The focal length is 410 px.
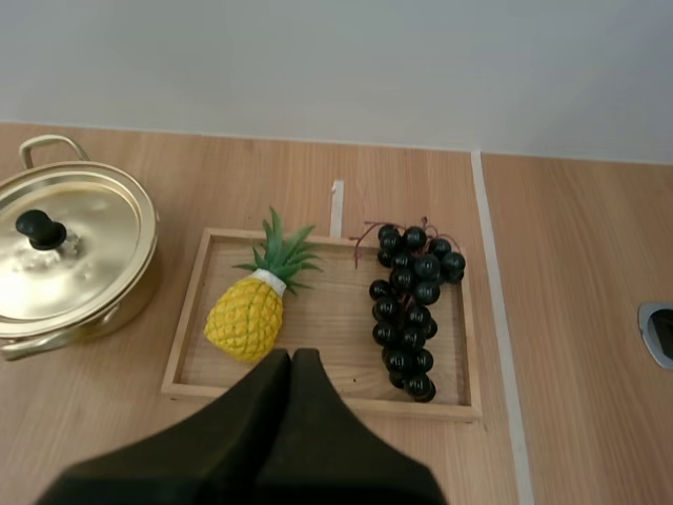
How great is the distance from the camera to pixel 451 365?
362mm

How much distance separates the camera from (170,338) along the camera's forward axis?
37.5 centimetres

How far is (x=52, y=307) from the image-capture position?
30.9cm

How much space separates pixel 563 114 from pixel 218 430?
0.50 metres

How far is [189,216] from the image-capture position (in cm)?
44.1

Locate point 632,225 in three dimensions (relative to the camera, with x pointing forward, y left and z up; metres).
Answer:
(0.452, -0.329, 0.035)

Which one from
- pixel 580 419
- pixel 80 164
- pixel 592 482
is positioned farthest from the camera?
pixel 80 164

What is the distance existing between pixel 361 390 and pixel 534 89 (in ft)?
1.14

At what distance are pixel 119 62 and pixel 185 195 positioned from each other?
0.15 m

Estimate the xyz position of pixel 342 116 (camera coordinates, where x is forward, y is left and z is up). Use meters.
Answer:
(0.464, -0.004, 0.160)

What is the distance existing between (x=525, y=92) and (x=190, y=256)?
386mm

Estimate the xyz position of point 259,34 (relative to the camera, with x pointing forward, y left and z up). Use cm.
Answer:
(38.1, 7.5, 21.0)

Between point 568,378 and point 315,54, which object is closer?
point 568,378

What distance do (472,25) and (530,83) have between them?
0.10 m

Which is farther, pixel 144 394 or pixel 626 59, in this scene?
pixel 626 59

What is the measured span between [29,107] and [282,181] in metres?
0.31

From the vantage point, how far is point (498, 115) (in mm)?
450

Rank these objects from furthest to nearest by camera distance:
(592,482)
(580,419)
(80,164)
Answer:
(80,164) > (580,419) > (592,482)

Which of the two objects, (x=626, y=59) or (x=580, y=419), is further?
(x=626, y=59)

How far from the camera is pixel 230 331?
31.2 cm

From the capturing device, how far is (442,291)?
39.7 centimetres

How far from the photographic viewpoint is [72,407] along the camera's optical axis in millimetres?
343

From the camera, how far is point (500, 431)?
344 millimetres
